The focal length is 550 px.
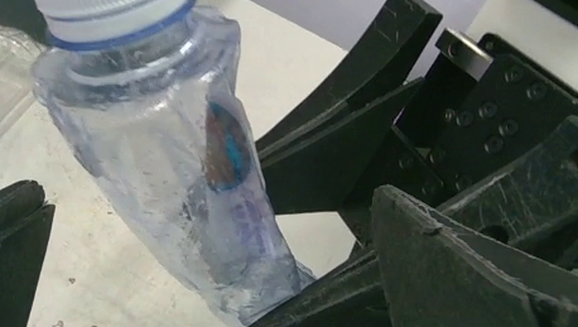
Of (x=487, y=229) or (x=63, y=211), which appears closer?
(x=487, y=229)

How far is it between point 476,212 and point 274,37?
0.589 m

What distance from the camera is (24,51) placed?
50.5 cm

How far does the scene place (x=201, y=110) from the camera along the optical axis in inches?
4.41

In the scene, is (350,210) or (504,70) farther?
(350,210)

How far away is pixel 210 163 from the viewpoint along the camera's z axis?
0.400 ft

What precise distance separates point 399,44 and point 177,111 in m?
0.121

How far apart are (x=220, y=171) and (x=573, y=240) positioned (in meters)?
0.106

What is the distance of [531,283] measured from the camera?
3.41 inches

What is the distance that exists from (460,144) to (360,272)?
0.068m

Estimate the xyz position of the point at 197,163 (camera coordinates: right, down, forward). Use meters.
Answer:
(-0.020, 0.000, 0.120)

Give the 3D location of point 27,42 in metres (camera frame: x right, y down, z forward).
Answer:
(-0.257, -0.118, 0.503)

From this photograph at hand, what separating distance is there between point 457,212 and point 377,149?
2.70 inches

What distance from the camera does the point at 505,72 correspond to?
19.4 centimetres

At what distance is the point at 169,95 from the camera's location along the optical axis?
4.18 inches

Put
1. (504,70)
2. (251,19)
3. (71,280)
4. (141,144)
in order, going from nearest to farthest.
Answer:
(141,144) < (504,70) < (71,280) < (251,19)

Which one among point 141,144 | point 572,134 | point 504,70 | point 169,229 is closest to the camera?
point 141,144

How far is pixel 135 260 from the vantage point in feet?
1.487

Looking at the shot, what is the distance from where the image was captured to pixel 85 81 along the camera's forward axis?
0.345 feet

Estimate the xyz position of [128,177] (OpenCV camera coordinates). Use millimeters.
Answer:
(-36, 3, 118)

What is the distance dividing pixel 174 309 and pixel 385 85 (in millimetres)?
299

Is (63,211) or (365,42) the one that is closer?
(365,42)

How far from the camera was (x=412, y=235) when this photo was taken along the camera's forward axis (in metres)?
0.120
